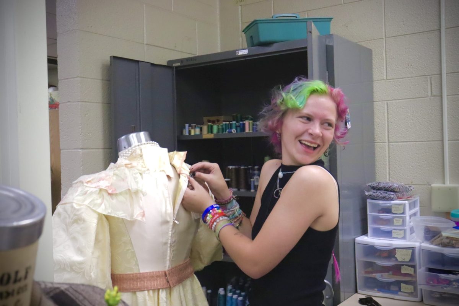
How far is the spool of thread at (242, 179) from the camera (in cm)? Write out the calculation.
Edges: (242, 165), (243, 190)
Actual size ≈ 14.8 cm
Size in the image = √((243 − 242)² + (190 − 165)²) = 25 px
Focal length ≈ 430 px
Depth = focal length × actual size ÷ size in the image = 430 × 14.8 ÷ 25 = 254.6 cm
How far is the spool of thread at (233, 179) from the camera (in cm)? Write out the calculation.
Edges: (233, 165), (233, 190)
Actual size ≈ 15.0 cm
Size in the image = 190 − 165 = 25 px
Depth = focal length × actual size ÷ size in the image = 430 × 15.0 ÷ 25 = 258.0 cm
